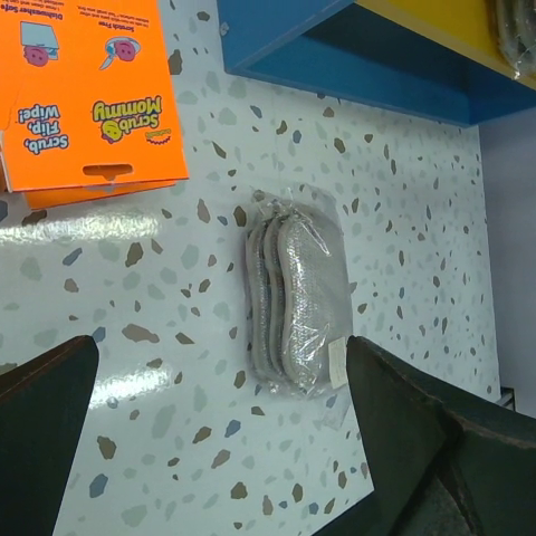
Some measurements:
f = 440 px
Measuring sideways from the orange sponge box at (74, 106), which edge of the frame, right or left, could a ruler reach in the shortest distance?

Left

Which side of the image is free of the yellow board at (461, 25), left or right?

Left

